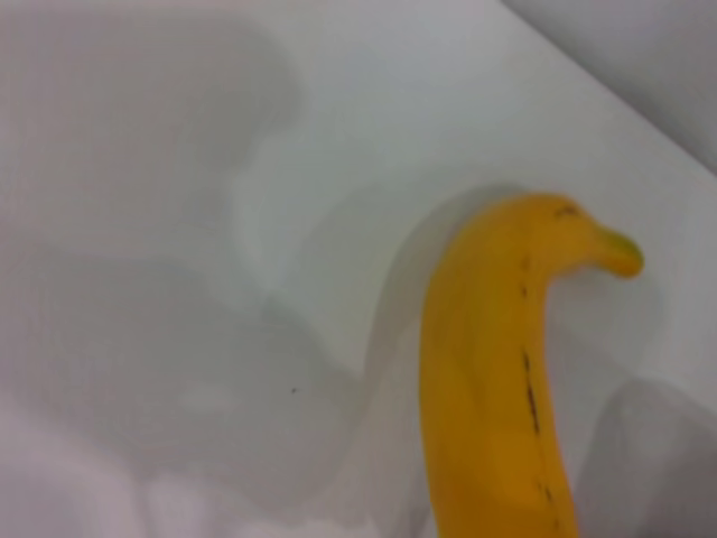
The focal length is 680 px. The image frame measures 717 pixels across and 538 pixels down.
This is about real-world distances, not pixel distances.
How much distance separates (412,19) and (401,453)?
16.9cm

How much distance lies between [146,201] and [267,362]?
65 millimetres

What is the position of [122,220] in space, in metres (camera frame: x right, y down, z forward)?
(-0.071, -0.016, 0.213)

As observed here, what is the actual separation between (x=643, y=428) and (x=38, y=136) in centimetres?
26.9

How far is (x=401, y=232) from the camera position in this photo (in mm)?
260

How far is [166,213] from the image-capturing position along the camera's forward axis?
0.219 meters

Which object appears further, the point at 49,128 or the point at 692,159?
the point at 692,159

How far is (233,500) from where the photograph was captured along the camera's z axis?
21.8 cm

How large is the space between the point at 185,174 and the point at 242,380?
7.0cm

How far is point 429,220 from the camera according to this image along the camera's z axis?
26.7 cm

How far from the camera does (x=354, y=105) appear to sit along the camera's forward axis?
0.842 feet

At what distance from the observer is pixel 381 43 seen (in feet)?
0.872

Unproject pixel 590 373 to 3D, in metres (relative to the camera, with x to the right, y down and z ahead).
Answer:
(0.103, 0.044, 0.296)

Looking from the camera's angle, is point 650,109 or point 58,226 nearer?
point 58,226

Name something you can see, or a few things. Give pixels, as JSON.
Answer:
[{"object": "banana", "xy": [499, 371]}]

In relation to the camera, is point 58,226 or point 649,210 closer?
point 58,226

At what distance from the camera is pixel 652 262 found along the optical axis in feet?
1.059

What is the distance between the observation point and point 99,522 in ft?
0.653
